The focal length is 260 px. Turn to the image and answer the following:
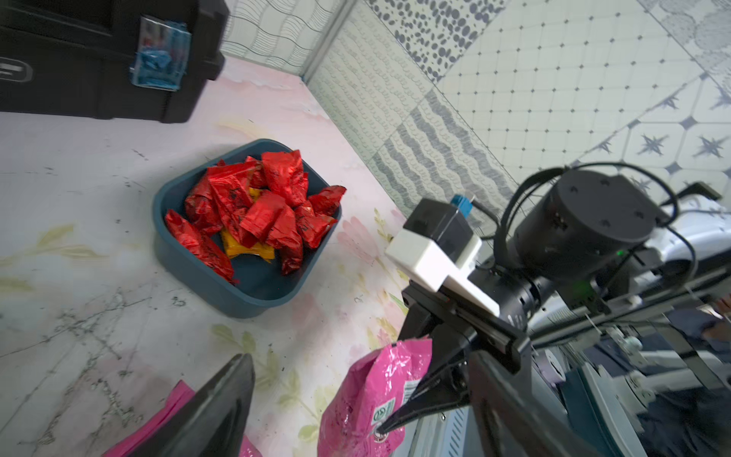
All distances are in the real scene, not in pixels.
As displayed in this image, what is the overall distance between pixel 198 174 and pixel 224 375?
260mm

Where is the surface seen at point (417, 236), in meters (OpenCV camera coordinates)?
(0.034, 0.008, 0.152)

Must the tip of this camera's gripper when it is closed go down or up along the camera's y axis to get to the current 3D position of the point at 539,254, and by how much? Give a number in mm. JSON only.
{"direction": "up", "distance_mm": 28}

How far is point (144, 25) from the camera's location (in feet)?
0.82

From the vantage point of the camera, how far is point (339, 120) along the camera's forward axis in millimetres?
851

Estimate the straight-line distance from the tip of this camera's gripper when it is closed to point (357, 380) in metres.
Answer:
0.06

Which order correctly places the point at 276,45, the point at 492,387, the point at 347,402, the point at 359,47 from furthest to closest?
the point at 359,47 → the point at 276,45 → the point at 347,402 → the point at 492,387

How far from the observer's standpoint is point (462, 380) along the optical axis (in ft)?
0.61

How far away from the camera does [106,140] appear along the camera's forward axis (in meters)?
0.30

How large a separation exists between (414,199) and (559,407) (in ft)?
2.17

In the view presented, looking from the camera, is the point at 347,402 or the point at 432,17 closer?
the point at 347,402

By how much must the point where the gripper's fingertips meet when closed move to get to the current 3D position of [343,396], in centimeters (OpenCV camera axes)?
(-0.9, 4.0, 4.7)

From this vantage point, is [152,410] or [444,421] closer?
[152,410]

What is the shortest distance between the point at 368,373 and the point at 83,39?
35.6 centimetres

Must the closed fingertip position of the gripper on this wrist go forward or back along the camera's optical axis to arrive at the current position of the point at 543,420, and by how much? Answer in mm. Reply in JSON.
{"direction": "back", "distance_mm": 32}

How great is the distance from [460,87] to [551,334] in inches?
25.40

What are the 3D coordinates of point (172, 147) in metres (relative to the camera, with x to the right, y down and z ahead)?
(-0.261, -0.097, 0.355)

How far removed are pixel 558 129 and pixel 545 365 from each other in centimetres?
61.9

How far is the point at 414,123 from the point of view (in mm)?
732

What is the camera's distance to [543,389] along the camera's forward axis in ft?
2.26

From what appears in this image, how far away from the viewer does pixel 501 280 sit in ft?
0.70

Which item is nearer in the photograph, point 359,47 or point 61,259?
point 61,259

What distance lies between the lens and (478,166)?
0.68 m

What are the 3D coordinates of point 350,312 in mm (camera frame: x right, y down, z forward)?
(-15, 132, 405)

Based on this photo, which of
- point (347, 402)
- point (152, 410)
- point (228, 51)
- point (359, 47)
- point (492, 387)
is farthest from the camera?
point (359, 47)

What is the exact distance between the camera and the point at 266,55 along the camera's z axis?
69.5 cm

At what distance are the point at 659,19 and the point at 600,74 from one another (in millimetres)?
103
